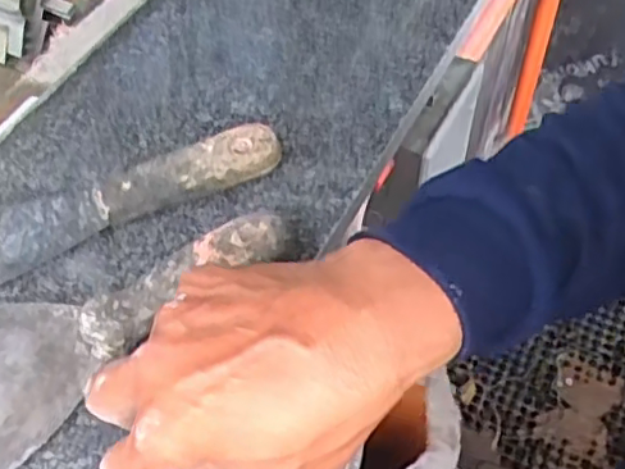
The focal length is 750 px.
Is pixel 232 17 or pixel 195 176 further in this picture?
pixel 232 17

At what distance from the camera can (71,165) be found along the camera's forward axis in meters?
0.433

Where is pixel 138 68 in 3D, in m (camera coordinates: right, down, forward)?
(-0.113, -0.108, 0.486)

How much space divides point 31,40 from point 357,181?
7.238 ft

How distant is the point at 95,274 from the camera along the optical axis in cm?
38.7

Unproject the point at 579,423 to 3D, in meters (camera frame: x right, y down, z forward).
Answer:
(0.527, 0.373, 1.501)

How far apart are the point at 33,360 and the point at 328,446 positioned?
0.165 metres

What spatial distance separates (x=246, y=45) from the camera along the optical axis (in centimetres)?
49.3

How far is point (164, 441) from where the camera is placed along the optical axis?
0.831 feet

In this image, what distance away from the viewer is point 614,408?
4.944 feet

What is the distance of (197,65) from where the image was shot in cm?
48.6

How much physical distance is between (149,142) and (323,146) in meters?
0.104

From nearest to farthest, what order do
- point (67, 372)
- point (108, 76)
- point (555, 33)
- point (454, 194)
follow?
1. point (454, 194)
2. point (67, 372)
3. point (108, 76)
4. point (555, 33)

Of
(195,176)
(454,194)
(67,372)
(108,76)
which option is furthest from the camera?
(108,76)

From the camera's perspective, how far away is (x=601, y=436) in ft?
4.886

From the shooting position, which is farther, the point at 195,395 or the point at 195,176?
the point at 195,176

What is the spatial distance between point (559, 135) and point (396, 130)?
14.0 centimetres

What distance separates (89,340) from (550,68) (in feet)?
3.822

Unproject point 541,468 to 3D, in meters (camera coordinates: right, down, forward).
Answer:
(0.438, 0.449, 1.456)

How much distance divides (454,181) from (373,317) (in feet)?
0.245

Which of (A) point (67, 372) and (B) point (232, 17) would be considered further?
(B) point (232, 17)

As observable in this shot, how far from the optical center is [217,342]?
0.266 metres

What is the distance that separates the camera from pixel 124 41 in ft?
1.648
